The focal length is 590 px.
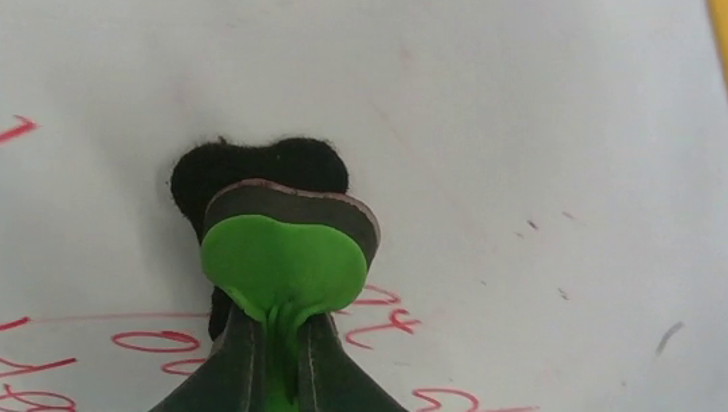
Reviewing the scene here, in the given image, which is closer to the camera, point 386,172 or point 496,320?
point 386,172

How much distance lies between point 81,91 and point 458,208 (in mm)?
89

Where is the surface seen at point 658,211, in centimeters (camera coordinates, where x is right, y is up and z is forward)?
(7.2, -0.2, 15.3)

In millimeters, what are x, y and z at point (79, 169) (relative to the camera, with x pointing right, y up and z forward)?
(-65, 8, 127)

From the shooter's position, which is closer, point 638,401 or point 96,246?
point 96,246

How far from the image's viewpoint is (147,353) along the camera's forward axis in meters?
0.164

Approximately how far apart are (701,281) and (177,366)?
15.0 centimetres

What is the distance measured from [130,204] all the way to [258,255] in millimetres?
41

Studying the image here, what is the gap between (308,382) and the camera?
91mm

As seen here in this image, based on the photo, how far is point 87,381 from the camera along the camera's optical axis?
0.170m

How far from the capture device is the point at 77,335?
0.519 feet

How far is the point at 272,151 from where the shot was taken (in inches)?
4.92

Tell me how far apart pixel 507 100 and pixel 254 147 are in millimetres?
55

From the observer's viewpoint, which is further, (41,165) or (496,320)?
(496,320)

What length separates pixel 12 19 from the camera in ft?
0.353

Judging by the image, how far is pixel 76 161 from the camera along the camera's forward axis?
126mm

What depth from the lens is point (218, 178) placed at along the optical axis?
0.415ft

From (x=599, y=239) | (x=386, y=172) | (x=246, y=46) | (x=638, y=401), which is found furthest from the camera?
(x=638, y=401)

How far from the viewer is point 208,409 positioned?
0.255ft

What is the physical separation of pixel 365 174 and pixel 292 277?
1.23 inches

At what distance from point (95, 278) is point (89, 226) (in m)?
0.018

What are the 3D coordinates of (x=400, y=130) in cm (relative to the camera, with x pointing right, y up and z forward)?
(0.7, 1.6, 13.1)

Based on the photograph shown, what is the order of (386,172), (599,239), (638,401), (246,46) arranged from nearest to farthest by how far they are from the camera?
(246,46) → (386,172) → (599,239) → (638,401)
